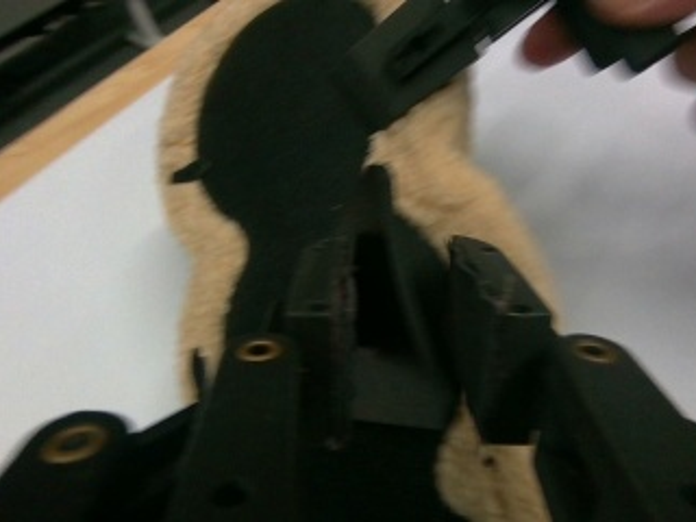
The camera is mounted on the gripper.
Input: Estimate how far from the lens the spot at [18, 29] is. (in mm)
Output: 1642 mm.
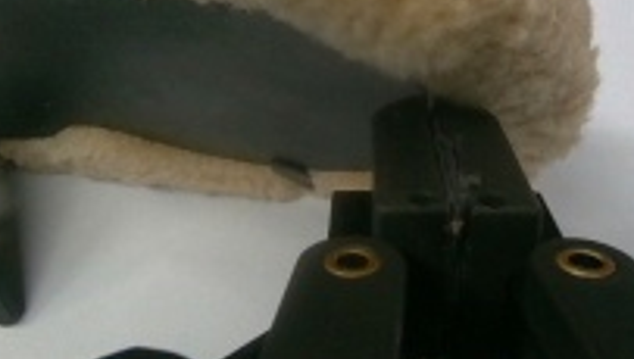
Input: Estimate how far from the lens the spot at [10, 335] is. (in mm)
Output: 180 mm.
